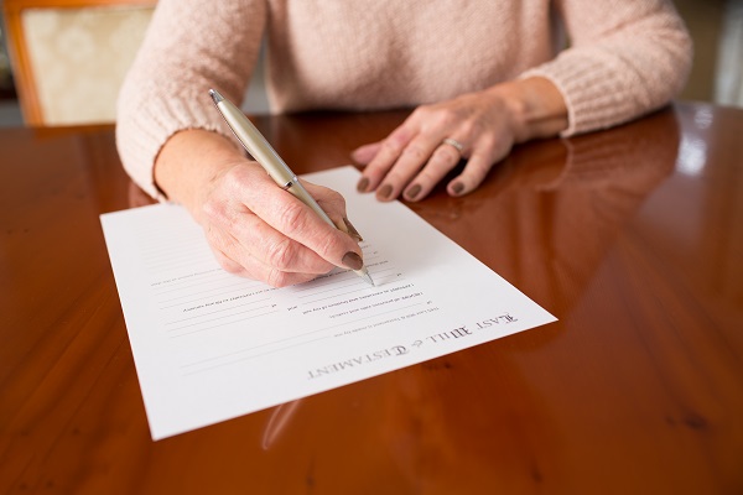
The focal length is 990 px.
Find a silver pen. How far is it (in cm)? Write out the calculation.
Position in the image: (269, 159)
Opposite edges: (209, 89), (373, 282)
Size in the image = sqrt((373 - 209)^2 + (282 - 89)^2) = 253 px
Actual size: about 13.6 cm
Depth = focal length * actual size / size in the image = 990 * 13.6 / 253 = 53.2 cm
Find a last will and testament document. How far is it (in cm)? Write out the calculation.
Position in the image: (302, 323)
Opposite edges: (128, 327), (551, 316)
Size in the image = sqrt((551 - 128)^2 + (327 - 316)^2) = 423 px
Actual size: about 21.5 cm
Depth = focal length * actual size / size in the image = 990 * 21.5 / 423 = 50.3 cm
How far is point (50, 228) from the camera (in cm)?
63.7
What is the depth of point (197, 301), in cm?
52.6
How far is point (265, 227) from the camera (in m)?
0.53
